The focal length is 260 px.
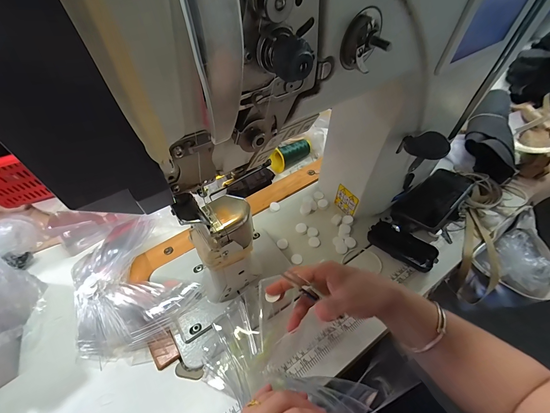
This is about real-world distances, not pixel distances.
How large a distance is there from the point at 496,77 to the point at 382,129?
0.209m

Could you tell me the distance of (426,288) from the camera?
0.424 metres

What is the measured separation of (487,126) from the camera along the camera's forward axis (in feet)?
1.931

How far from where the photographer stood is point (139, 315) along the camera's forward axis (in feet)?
1.270

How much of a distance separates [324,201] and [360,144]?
5.92 inches

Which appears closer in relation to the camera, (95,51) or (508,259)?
(95,51)

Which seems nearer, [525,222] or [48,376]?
[48,376]

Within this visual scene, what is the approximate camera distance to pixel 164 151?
6.60 inches

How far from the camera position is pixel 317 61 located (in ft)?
0.613

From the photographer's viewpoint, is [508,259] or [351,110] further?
[508,259]

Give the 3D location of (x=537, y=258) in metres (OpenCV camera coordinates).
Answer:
(0.459, 0.091, 0.463)

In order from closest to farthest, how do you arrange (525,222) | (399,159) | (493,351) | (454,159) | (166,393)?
(493,351), (166,393), (399,159), (525,222), (454,159)

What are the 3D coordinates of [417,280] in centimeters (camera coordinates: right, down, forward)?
(23.4, 12.2, 43.3)

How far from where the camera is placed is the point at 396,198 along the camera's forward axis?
1.697ft

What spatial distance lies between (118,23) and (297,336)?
0.395 meters

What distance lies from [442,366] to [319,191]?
349mm

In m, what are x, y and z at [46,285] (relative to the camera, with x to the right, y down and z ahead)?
(-0.398, 0.138, 0.460)

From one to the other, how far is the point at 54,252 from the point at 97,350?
255mm

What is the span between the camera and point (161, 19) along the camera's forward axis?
4.81 inches

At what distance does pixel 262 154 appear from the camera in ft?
0.805

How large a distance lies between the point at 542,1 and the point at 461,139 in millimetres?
336

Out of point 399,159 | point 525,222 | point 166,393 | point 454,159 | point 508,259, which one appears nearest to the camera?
point 166,393

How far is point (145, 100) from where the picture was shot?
141 mm
